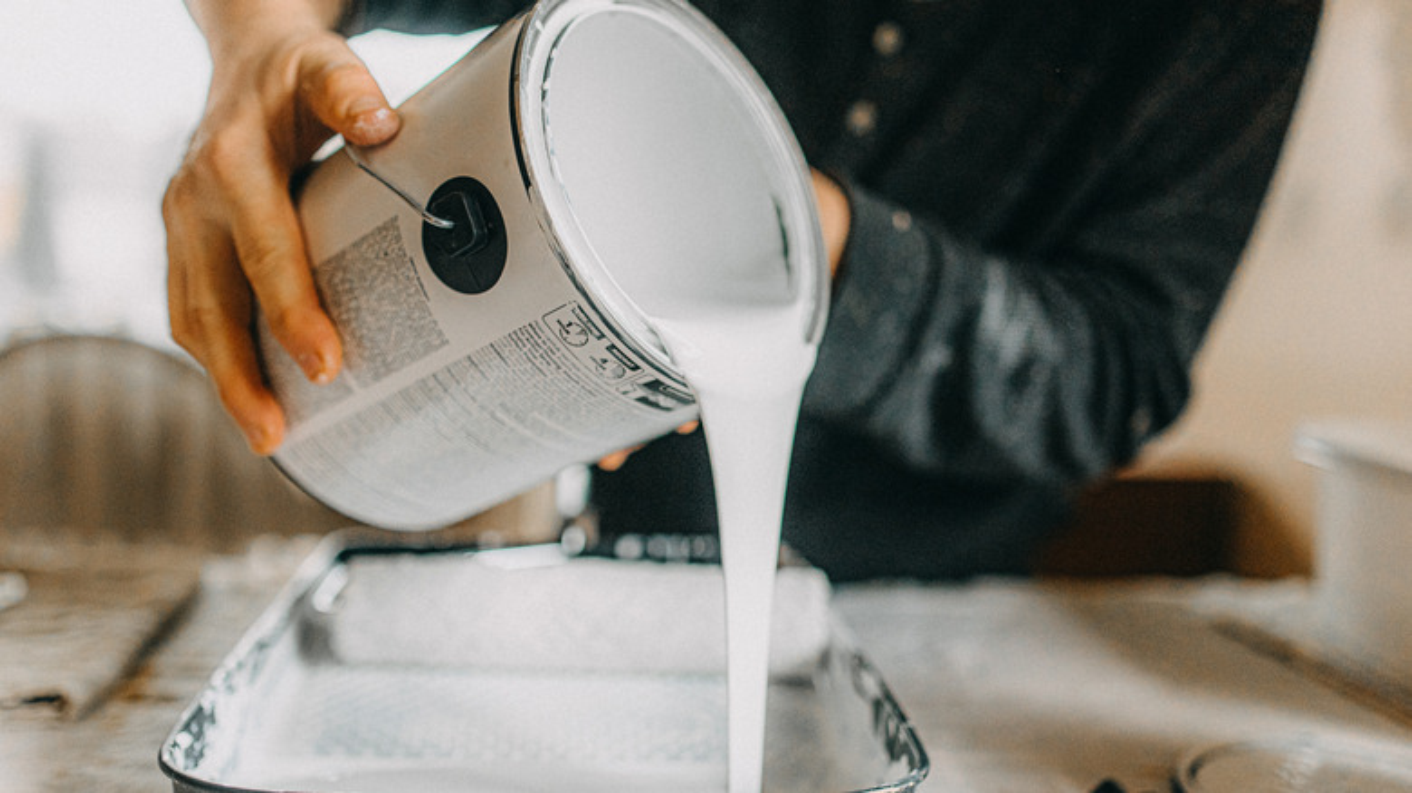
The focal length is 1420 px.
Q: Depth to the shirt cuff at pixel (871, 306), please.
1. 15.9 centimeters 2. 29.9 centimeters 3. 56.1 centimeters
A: 3
